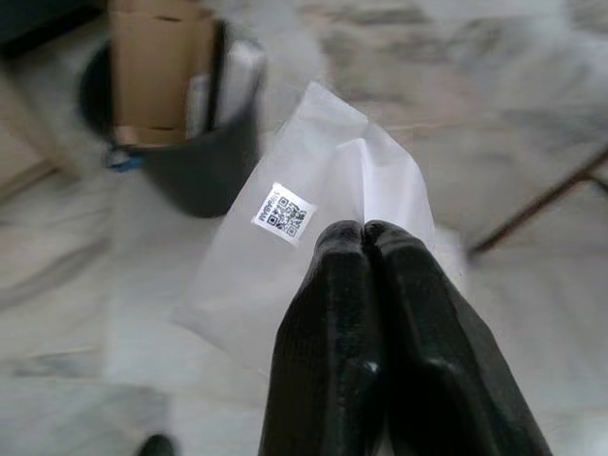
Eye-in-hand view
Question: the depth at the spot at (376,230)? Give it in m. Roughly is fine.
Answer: Somewhere near 0.09 m.

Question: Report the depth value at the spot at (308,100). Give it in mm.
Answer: Approximately 135 mm.

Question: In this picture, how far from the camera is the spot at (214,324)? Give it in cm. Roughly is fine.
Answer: Estimated at 13 cm.

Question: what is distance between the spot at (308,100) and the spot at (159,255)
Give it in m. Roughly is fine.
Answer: They're about 0.75 m apart.

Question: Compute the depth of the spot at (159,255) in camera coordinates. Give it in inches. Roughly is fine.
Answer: 32 in from the camera.

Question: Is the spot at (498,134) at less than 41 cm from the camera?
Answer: nope

